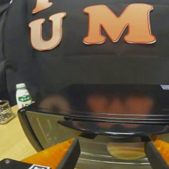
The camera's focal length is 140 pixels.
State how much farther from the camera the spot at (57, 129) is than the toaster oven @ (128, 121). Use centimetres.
The gap is 4.0 centimeters.
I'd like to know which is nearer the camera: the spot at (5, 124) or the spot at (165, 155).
Going with the spot at (165, 155).
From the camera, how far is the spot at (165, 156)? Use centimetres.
The depth is 8.8 centimeters.
